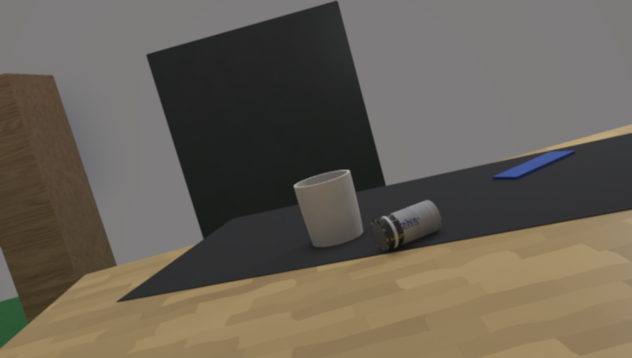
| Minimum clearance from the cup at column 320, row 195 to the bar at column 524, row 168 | 150mm |
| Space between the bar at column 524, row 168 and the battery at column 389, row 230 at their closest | 135mm |
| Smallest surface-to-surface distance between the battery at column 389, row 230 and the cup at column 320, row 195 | 49mm |
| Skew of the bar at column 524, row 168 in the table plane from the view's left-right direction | 31 deg |
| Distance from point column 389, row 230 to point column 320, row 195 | 84mm |
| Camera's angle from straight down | 82 deg |
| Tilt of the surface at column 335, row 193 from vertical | 1 deg |
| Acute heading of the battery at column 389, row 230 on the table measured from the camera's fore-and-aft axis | 70 deg |
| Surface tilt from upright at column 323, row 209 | 2 deg |
